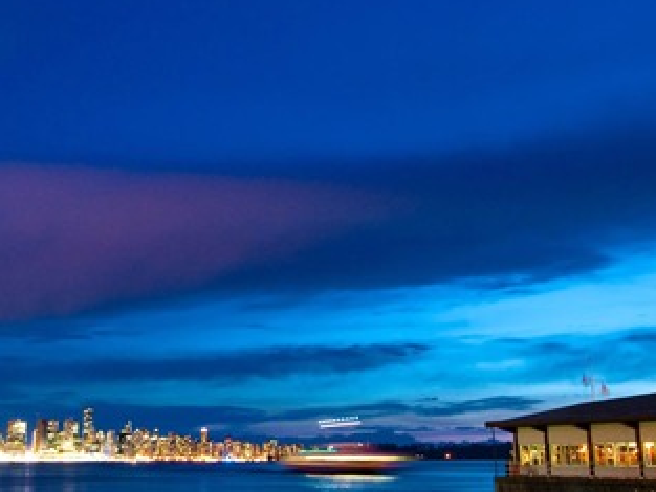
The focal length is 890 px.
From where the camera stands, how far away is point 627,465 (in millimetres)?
72066

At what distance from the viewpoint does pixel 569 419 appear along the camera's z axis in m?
75.6

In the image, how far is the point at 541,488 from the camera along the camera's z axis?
77.9 m

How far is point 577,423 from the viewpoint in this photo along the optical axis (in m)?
75.0
